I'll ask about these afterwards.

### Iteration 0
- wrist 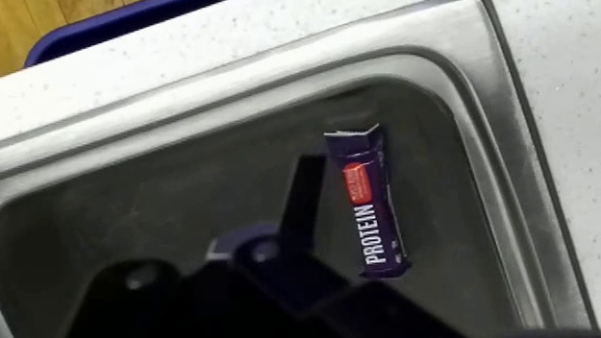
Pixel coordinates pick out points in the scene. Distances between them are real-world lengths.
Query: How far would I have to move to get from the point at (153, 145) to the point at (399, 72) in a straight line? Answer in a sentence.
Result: Taking depth into account, the point at (153, 145) and the point at (399, 72) are 178 millimeters apart.
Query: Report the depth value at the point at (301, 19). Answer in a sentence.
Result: From the viewpoint of this photo, the point at (301, 19) is 454 millimeters away.
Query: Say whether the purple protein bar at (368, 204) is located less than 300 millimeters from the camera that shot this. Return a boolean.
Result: false
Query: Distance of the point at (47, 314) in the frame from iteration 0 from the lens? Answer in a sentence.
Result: The point at (47, 314) in the frame from iteration 0 has a depth from the camera of 606 millimeters.

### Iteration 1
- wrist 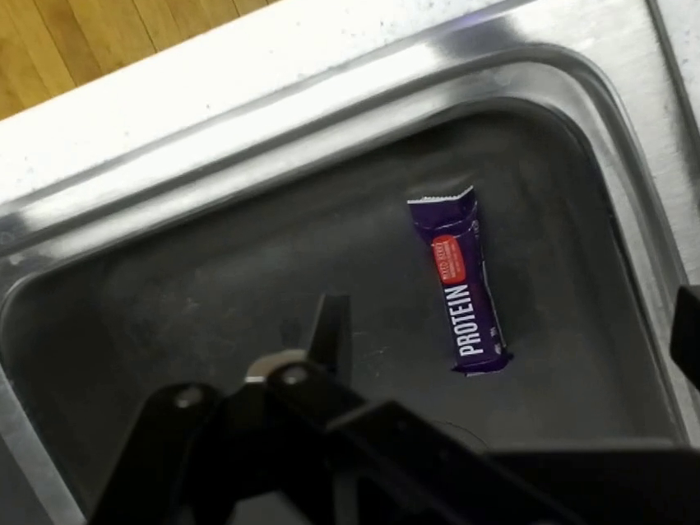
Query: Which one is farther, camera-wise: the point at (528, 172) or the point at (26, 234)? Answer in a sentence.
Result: Measured from the camera, the farther of the point at (528, 172) and the point at (26, 234) is the point at (528, 172).
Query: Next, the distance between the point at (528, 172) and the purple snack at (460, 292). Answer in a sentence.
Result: The direct distance between the point at (528, 172) and the purple snack at (460, 292) works out to 99 millimeters.

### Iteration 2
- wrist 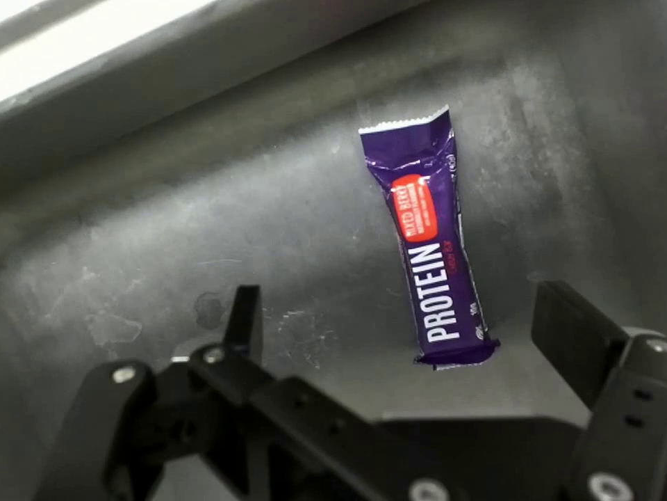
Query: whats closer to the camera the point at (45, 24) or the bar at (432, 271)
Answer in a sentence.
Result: Of the bar at (432, 271) and the point at (45, 24), the one nearer the lens is the point at (45, 24).
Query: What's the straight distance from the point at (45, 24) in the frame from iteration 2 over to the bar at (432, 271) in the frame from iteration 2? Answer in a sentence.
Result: The direct distance between the point at (45, 24) in the frame from iteration 2 and the bar at (432, 271) in the frame from iteration 2 works out to 210 millimeters.

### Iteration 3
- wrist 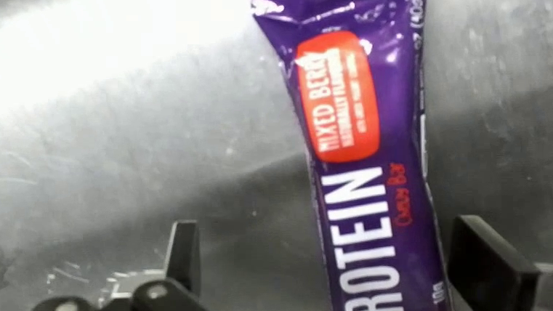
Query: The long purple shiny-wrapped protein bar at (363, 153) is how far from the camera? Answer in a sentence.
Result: The long purple shiny-wrapped protein bar at (363, 153) is at a depth of 152 millimeters.

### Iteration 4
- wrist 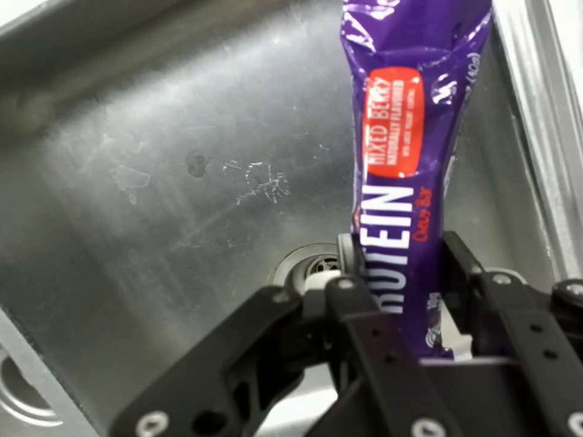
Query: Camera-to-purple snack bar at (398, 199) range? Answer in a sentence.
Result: The scene depth at the purple snack bar at (398, 199) is 143 millimeters.
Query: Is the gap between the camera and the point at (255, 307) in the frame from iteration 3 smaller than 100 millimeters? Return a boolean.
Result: false
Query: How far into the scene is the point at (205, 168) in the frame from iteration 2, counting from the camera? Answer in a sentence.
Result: From the lens, the point at (205, 168) in the frame from iteration 2 is about 293 millimeters away.

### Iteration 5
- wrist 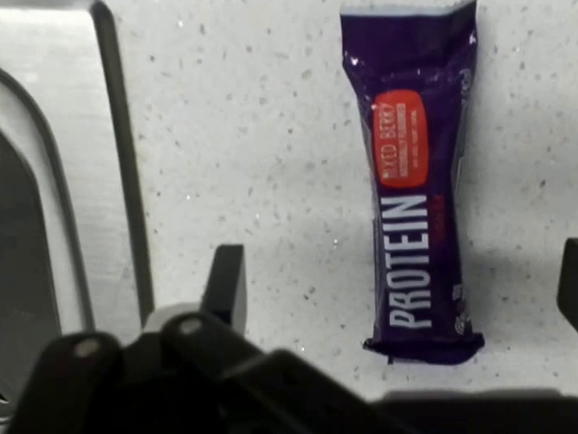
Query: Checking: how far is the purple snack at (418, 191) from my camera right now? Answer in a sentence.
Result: The purple snack at (418, 191) lies at roughly 218 millimeters from the camera.
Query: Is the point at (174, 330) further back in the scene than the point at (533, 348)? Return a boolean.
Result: false
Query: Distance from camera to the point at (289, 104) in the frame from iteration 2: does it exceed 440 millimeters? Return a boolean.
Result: false
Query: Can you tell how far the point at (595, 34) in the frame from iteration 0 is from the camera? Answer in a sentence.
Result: The range from the camera to the point at (595, 34) in the frame from iteration 0 is 431 millimeters.
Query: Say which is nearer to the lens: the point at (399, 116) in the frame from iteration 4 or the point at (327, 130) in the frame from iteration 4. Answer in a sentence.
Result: In the depth comparison of the point at (399, 116) in the frame from iteration 4 and the point at (327, 130) in the frame from iteration 4, the closer one is the point at (399, 116) in the frame from iteration 4.
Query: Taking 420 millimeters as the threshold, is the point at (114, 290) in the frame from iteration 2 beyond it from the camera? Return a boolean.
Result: false
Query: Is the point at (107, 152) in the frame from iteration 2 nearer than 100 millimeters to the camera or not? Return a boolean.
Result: false
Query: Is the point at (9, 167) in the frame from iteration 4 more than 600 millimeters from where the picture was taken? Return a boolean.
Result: false
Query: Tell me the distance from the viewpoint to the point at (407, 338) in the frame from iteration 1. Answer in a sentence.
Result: The distance from the camera to the point at (407, 338) in the frame from iteration 1 comes out to 469 millimeters.
